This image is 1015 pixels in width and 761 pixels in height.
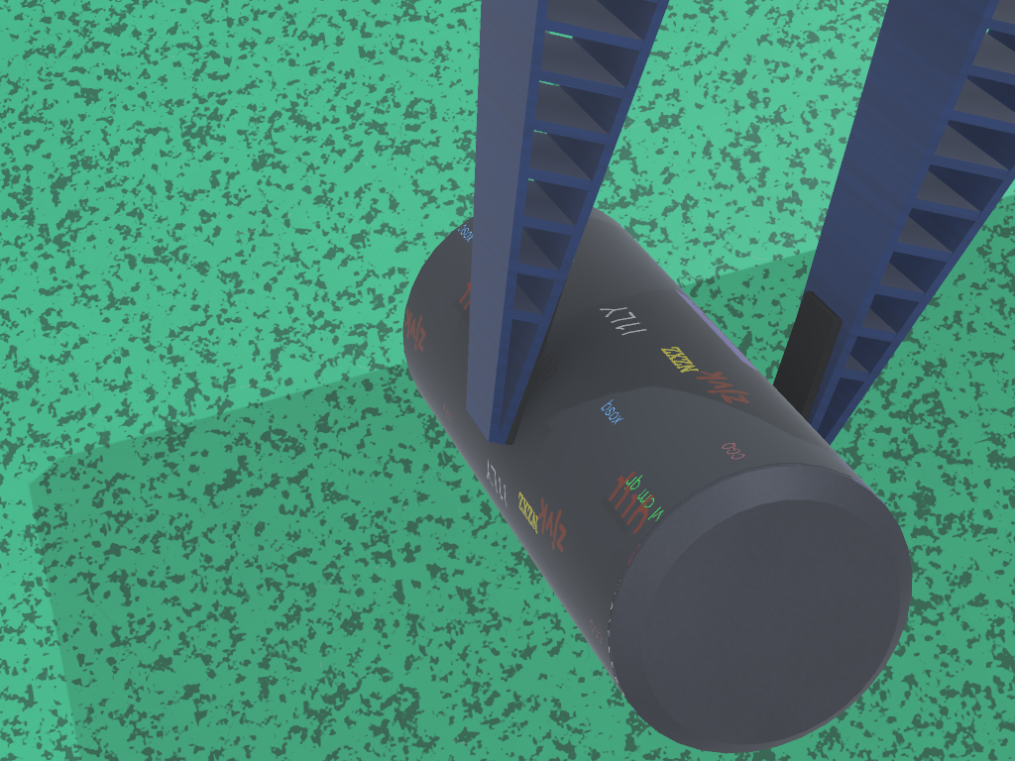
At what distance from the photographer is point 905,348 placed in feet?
5.49

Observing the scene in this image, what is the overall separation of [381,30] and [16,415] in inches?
13.39

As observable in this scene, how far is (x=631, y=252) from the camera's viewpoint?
0.55 m

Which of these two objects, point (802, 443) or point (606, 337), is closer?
point (802, 443)

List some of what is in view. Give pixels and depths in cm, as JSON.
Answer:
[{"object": "can", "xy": [675, 502], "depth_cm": 45.4}]

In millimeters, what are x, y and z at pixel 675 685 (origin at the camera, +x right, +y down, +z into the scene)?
(27, 49, 461)

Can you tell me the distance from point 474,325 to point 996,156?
0.10 meters

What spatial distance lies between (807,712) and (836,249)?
9.4cm

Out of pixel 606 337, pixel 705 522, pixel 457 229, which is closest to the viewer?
pixel 705 522

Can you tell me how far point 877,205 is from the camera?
50.9 cm

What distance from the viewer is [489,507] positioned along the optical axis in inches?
65.33

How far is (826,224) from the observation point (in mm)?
526

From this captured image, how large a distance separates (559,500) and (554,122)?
6.4 cm

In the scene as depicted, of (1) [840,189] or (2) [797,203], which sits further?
(2) [797,203]

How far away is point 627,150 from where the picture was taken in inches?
69.16

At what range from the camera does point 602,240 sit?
1.789 ft

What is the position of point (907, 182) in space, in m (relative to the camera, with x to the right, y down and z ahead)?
(0.070, -0.035, 0.501)

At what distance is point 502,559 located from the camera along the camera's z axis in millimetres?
1644
